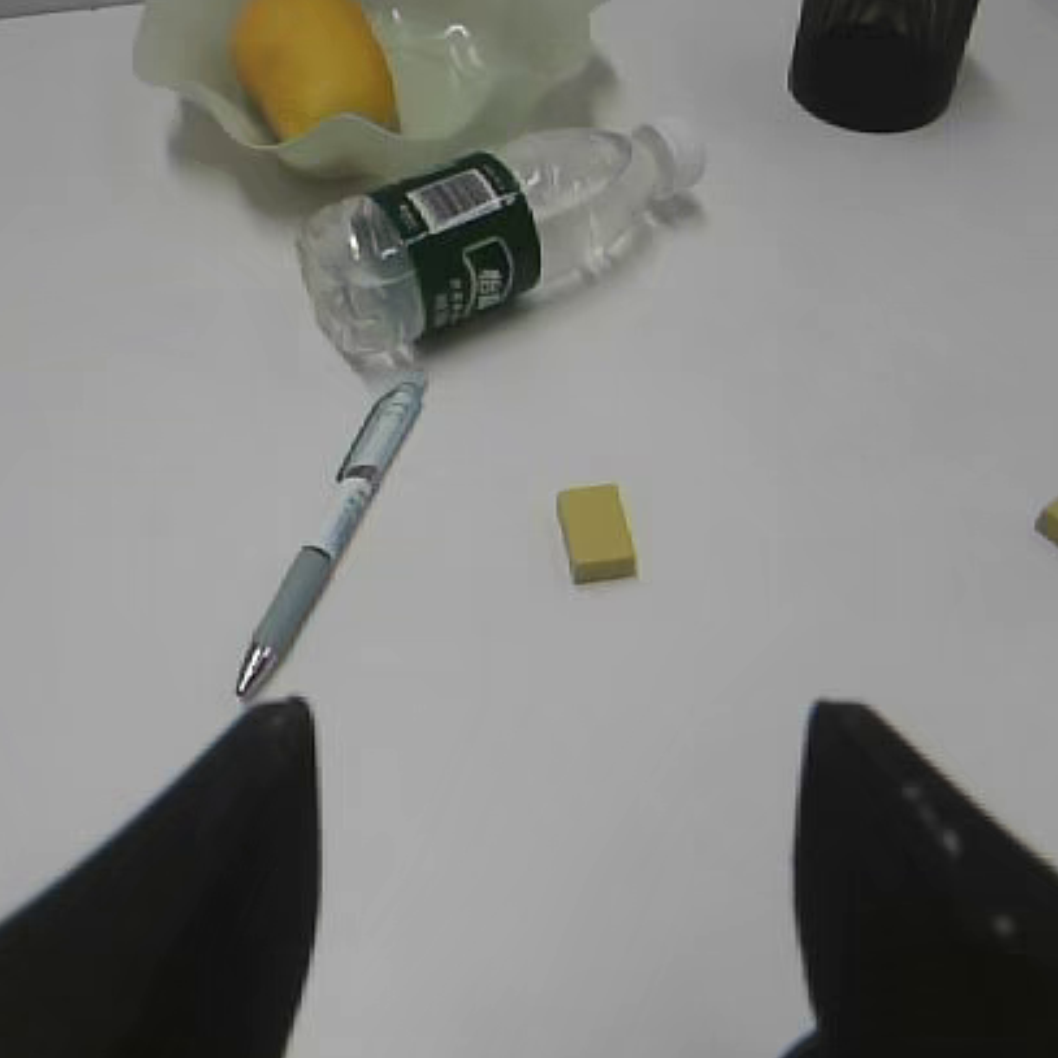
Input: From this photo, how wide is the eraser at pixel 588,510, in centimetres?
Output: roughly 2.1 cm
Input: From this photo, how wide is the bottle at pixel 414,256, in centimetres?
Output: roughly 5.3 cm
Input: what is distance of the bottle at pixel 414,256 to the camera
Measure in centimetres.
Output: roughly 46.4 cm
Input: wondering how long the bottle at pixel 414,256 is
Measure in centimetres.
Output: roughly 17.4 cm
